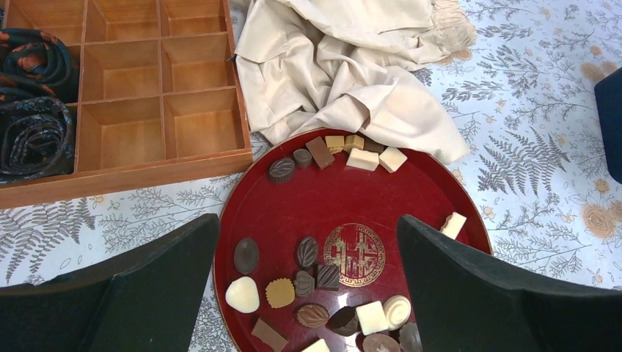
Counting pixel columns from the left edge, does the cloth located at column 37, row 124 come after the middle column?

No

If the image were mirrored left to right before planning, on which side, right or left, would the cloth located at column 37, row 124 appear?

Right

